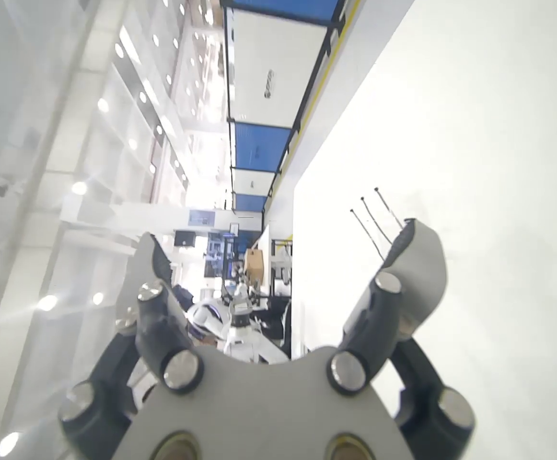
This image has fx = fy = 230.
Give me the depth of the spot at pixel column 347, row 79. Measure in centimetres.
184.6 centimetres

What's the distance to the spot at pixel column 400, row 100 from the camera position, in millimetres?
325 millimetres

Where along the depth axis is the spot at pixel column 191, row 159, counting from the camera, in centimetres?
714.4 centimetres

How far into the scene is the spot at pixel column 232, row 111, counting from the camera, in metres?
2.900 metres

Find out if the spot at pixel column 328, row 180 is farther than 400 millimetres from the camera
yes

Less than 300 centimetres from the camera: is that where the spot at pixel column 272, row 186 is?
no

